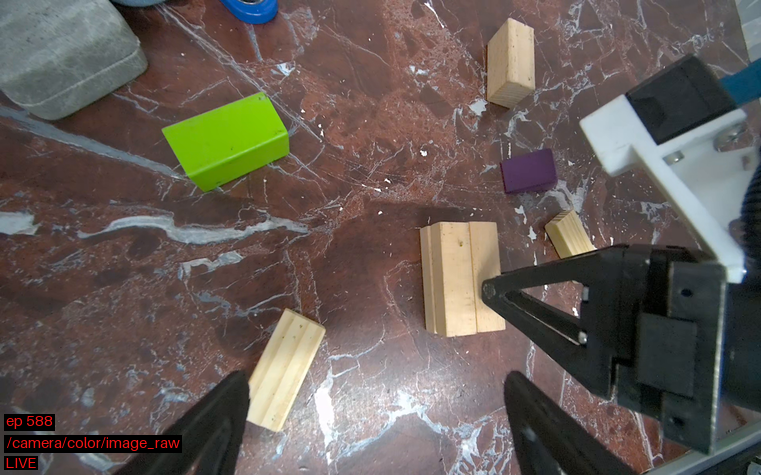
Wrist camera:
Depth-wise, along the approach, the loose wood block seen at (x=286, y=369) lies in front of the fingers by 51 millimetres.
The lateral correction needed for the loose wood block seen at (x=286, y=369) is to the left.
